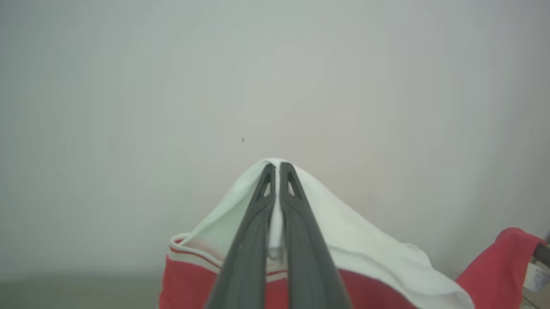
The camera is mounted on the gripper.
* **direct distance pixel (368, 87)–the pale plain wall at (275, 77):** 19.2 cm
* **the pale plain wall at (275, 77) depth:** 36.1 cm
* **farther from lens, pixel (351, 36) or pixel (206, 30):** pixel (351, 36)
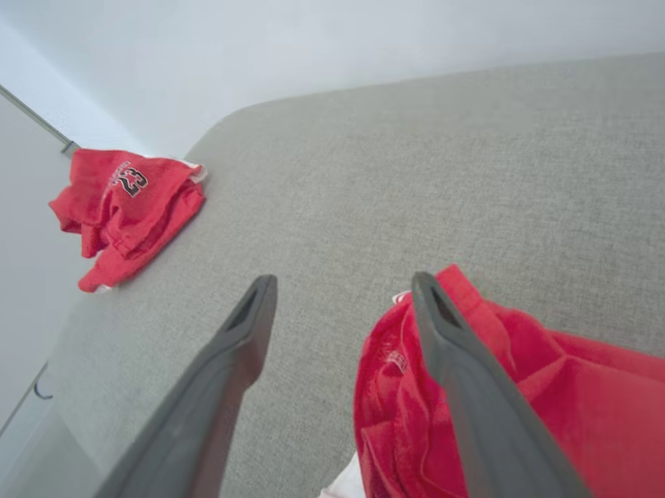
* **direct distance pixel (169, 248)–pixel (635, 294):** 41.3 cm
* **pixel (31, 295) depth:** 91.5 cm
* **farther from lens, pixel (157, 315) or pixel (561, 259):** pixel (157, 315)
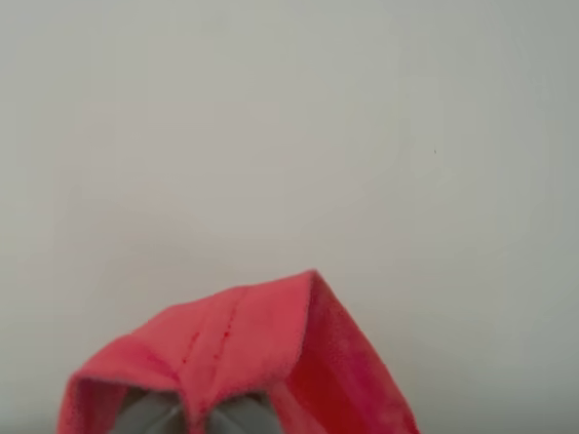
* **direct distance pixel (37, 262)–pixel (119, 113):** 16.3 cm
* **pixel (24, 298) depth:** 44.1 cm
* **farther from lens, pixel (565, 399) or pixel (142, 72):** pixel (565, 399)
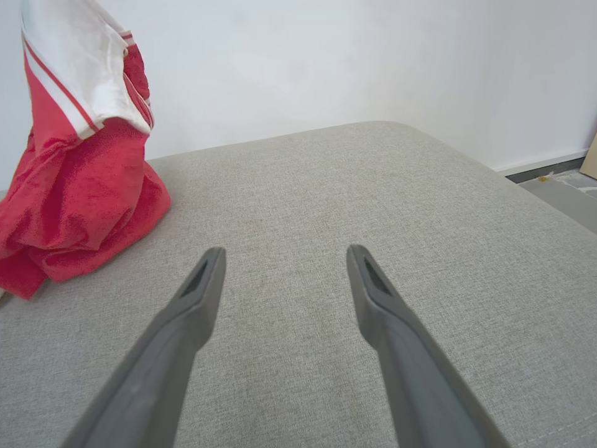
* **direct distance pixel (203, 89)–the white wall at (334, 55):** 26.3 cm
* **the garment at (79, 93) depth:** 21.1 cm
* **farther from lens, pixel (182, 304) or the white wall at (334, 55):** the white wall at (334, 55)
